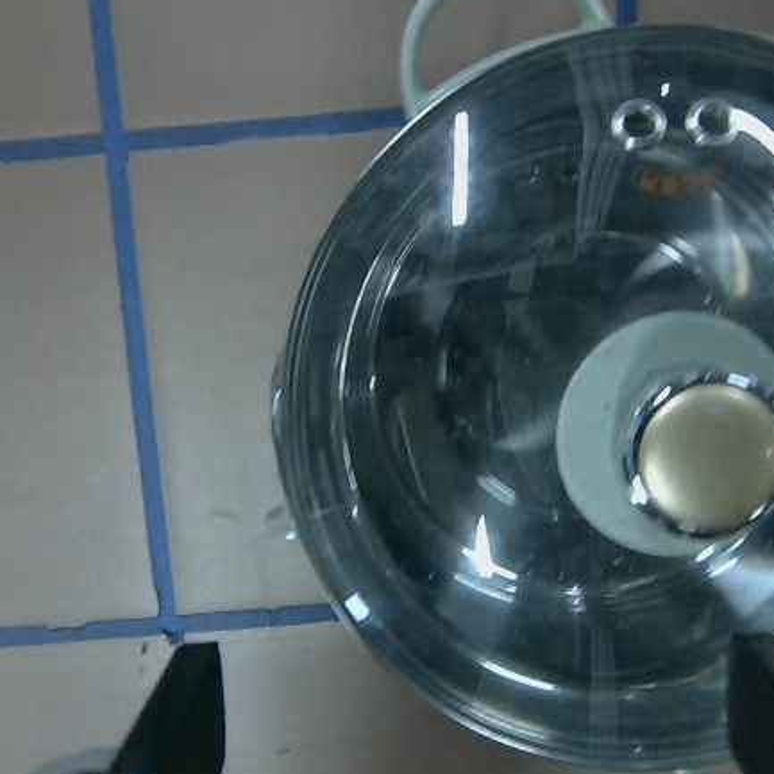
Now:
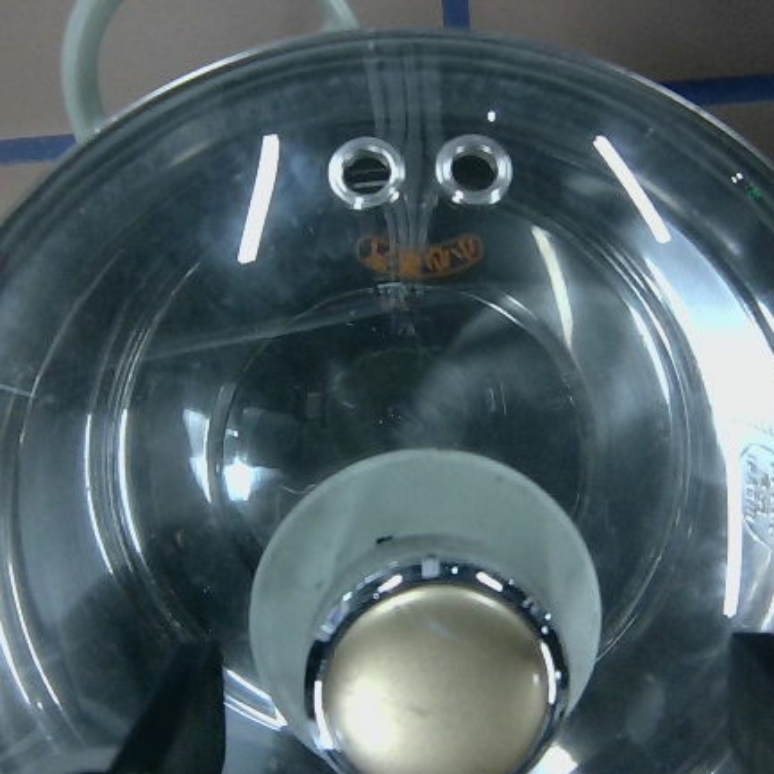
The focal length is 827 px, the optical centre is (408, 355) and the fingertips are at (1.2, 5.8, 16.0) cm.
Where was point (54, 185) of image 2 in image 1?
[414, 130]
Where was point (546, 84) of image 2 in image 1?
[763, 62]
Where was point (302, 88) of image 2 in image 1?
[603, 61]
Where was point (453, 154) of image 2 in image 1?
[699, 110]
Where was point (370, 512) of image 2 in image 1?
[642, 354]
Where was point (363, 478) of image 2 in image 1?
[635, 333]
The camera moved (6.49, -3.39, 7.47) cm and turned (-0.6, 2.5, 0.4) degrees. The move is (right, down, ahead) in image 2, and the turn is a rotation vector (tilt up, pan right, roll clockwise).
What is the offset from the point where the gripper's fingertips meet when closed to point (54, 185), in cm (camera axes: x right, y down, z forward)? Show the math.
Match in image 1: (414, 130)
Lens distortion: small
With the camera's turn undone = (414, 130) rotated by (0.6, -2.5, -0.4) degrees = (376, 121)
Disparity in x = 376 - 54 = 322 px
Pixels from centre = 376 - 408 = -32 px
Depth = (focal length · move right - pixels from centre · move ahead) / disparity = (827 · 6.49 - (-32) · 7.47) / 322 = (5367.23 - (-239.04)) / 322 = 5606.27 / 322 = 17.4 cm
Right of the camera = (x - centre x) · depth / focal length = (54 - 408) · 17.4 / 827 = -7.4 cm
Down from the camera = (y - centre y) · depth / focal length = (185 - 355) · 17.4 / 827 = -3.6 cm
Offset = (right, down, depth) - fingertips = (-7.4, -3.6, 17.4) - (1.2, 5.8, 16.0) = (-8.6, -9.4, 1.4) cm
Would closing now pinch that exact spot? no
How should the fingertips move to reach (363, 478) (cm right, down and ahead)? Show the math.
Match in image 1: (635, 333)
Lens distortion: small
With the camera's turn undone = (635, 333) rotated by (0.6, -2.5, -0.4) degrees = (597, 323)
Disparity in x = 597 - 363 = 234 px
Pixels from centre = 597 - 408 = 189 px
Depth = (focal length · move right - pixels from centre · move ahead) / disparity = (827 · 6.49 - 189 · 7.47) / 234 = (5367.23 - 1411.83) / 234 = 3955.4 / 234 = 16.9 cm
Right of the camera = (x - centre x) · depth / focal length = (363 - 408) · 16.9 / 827 = -0.9 cm
Down from the camera = (y - centre y) · depth / focal length = (478 - 355) · 16.9 / 827 = 2.5 cm
Offset = (right, down, depth) - fingertips = (-0.9, 2.5, 16.9) - (1.2, 5.8, 16.0) = (-2.1, -3.3, 0.9) cm
Would closing now pinch that exact spot? no
